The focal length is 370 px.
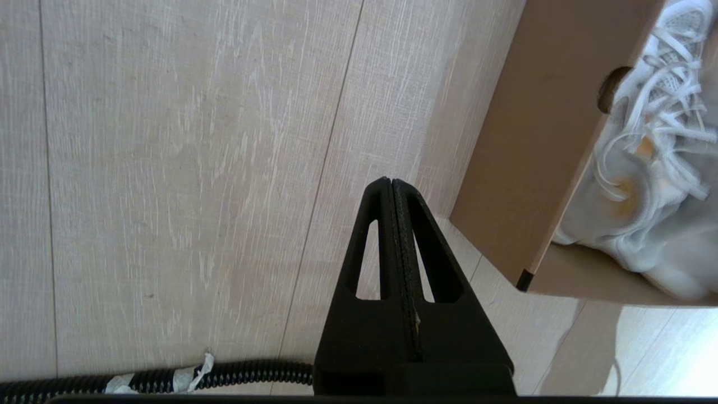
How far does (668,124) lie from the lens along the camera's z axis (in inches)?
12.26

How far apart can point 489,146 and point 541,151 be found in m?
0.06

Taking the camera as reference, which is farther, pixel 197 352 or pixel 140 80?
pixel 197 352

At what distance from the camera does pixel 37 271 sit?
0.27 metres

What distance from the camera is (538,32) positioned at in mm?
266

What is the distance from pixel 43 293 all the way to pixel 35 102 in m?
0.14

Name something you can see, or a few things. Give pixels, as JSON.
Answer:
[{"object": "cable", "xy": [168, 378]}]

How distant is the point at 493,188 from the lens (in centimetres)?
29.3

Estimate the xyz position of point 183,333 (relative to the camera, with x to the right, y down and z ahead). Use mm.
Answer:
(-155, 110, 317)

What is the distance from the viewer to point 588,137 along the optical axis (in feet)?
0.72

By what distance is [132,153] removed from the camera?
25.4 centimetres

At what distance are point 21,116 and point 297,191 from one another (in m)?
0.18

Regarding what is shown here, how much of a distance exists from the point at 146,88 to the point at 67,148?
0.07 m

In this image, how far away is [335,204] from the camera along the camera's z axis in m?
0.31

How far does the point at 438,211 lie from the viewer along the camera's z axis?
33.6 cm

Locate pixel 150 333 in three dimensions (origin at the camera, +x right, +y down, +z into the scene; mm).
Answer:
(-179, 108, 310)
